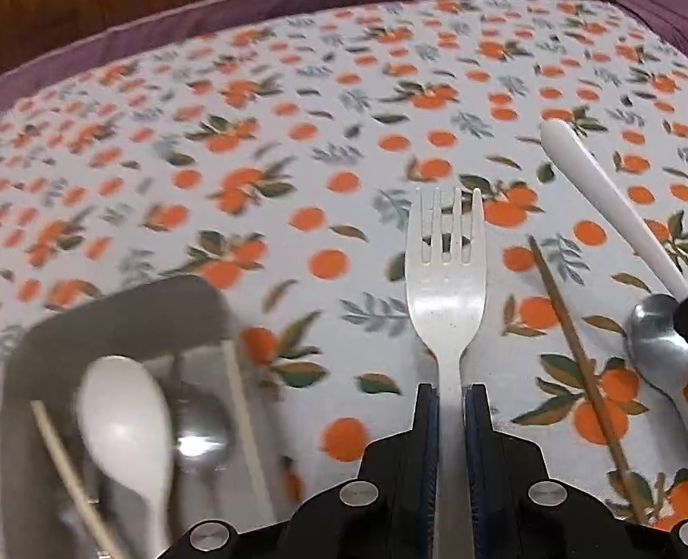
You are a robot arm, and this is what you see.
Seen from the camera, the white spoon at (127, 437) lies at a depth of 194 mm.
A straight line from the white spoon at (127, 437) to the metal spoon at (202, 437) would be 36 mm long.
The distance from the camera to the grey tray at (60, 343) is 208 mm.
Relative to the camera, the white fork at (447, 288) sits at a depth of 157 mm.
